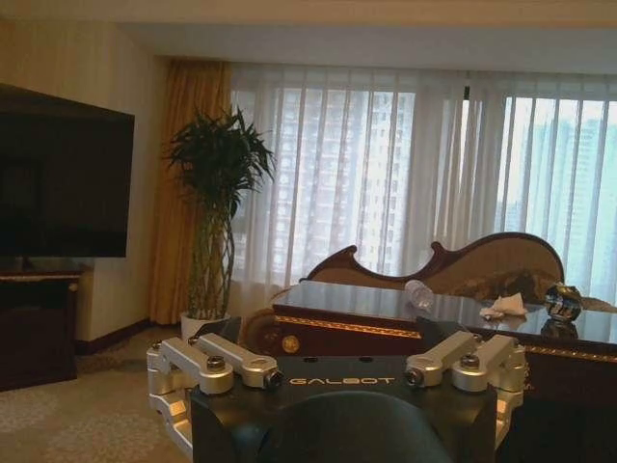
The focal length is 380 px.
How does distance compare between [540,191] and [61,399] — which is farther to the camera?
[540,191]

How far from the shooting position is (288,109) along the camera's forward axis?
10.236 feet

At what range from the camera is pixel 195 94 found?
3045 millimetres

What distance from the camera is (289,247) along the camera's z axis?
10.336ft

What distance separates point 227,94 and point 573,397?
2953mm

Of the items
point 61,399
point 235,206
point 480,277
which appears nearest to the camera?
point 61,399

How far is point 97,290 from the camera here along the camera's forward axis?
8.418ft

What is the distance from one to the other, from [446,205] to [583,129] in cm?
113.2

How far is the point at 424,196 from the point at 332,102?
105.7 centimetres

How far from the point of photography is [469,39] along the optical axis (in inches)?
87.48

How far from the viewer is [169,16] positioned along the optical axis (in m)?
2.316

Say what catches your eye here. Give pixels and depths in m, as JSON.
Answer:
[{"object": "bottle", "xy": [419, 294], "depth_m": 1.086}, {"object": "paper", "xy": [504, 307], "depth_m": 1.050}, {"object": "table", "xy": [356, 327], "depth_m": 0.943}]

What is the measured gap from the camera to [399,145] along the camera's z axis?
3.010m

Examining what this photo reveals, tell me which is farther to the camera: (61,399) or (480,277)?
(480,277)

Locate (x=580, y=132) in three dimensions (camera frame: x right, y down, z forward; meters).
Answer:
(2.046, -0.765, 2.809)

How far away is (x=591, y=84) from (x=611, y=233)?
112.1 centimetres

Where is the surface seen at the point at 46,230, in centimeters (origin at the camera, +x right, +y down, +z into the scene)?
(-145.6, -2.7, 211.0)

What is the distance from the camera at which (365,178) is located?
120.18 inches
